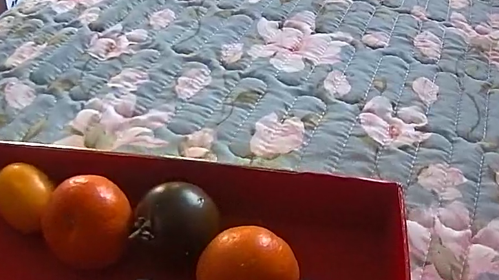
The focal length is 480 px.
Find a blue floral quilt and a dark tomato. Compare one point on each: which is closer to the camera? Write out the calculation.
Blue floral quilt: at (315, 34), depth ≈ 33.3 cm
Dark tomato: at (178, 219), depth ≈ 19.1 cm
Compare the depths: 19.1 < 33.3
Answer: dark tomato
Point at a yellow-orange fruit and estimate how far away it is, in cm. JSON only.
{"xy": [21, 197], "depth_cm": 21.0}
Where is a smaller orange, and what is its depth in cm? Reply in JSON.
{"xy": [248, 271], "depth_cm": 17.4}
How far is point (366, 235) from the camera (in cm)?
20.9
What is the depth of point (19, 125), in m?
0.284
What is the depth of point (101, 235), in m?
0.192
